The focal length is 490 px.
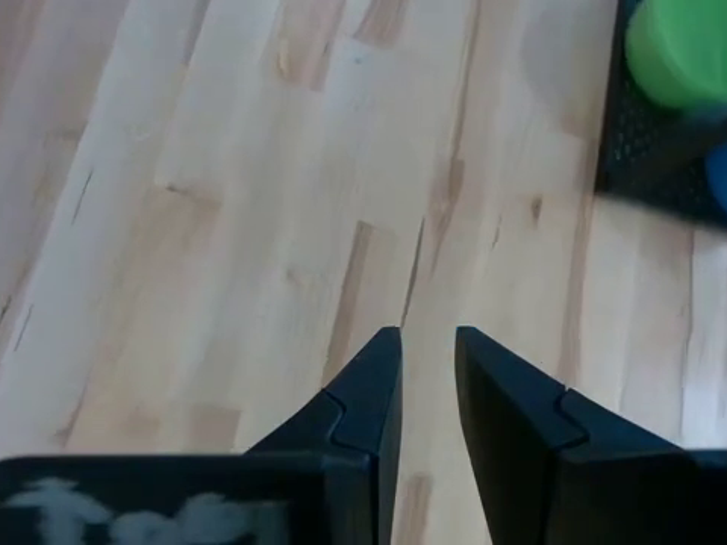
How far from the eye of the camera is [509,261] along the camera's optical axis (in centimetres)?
35.0

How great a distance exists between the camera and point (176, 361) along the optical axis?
301mm

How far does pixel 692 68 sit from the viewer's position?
1.259 feet

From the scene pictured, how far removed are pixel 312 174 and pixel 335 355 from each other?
0.120 m

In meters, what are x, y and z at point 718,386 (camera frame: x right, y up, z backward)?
(0.280, -0.090, -0.368)

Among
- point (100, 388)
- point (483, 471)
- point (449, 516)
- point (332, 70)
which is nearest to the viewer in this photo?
point (483, 471)

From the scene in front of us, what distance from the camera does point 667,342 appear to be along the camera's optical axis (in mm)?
365

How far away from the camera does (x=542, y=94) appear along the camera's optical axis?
37.4 cm

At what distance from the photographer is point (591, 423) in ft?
0.208

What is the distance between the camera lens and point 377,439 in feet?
0.203

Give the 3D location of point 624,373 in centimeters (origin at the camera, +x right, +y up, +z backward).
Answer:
(19.5, -7.5, -35.4)

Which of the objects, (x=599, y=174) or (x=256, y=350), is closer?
(x=256, y=350)

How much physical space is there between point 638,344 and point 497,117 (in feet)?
0.665

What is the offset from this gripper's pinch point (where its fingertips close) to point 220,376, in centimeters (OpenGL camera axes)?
(-10.4, -4.5, -19.6)

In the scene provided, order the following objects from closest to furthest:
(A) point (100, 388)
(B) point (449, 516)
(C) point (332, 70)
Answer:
1. (A) point (100, 388)
2. (B) point (449, 516)
3. (C) point (332, 70)

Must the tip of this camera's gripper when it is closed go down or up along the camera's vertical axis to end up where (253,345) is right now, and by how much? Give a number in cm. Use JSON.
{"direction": "down", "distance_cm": 2.8}

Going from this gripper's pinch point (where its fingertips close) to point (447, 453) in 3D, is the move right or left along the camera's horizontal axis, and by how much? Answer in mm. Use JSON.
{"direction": "right", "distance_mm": 39}

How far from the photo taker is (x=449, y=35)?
0.366 metres

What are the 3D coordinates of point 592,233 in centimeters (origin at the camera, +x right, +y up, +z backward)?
(17.6, 3.0, -36.6)

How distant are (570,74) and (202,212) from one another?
300 mm

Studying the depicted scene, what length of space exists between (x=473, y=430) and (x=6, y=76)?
1.150 ft

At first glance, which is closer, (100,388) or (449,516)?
(100,388)

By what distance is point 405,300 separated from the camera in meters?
0.332

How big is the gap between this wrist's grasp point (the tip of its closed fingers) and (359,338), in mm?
217

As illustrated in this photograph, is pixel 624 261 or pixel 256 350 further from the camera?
pixel 624 261

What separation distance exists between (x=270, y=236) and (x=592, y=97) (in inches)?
10.96

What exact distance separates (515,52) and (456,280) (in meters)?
0.189
